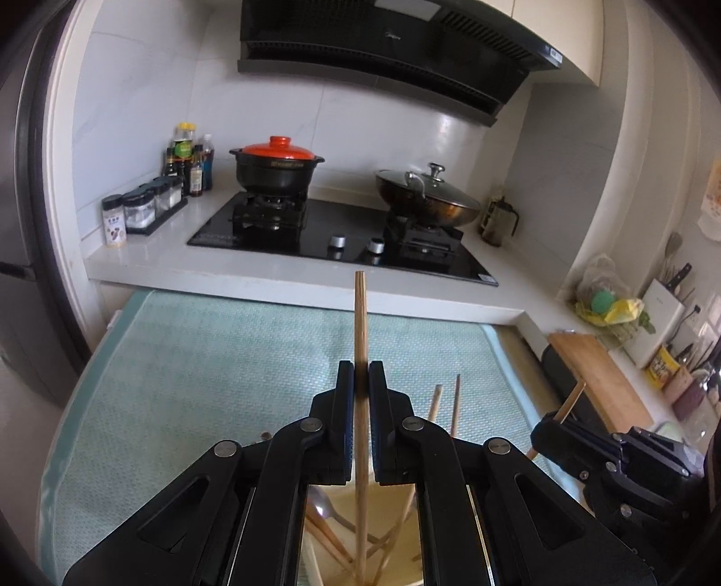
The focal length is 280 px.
Pick the farther one: the teal mat near (203, 374) or point (436, 323). Don't guess: give "null" if it isn't shown.
Answer: In this photo, of the teal mat near (203, 374) and point (436, 323), the more distant one is point (436, 323).
Give the pixel coordinates of a lidded wok. Don't guess: give "null" if it isn't shown.
Answer: (428, 199)
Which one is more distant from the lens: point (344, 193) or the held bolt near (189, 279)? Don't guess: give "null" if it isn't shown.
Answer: null
Find an orange-lidded pot and give the pixel. Don't guess: give "null" if it isn't shown.
Answer: (277, 167)
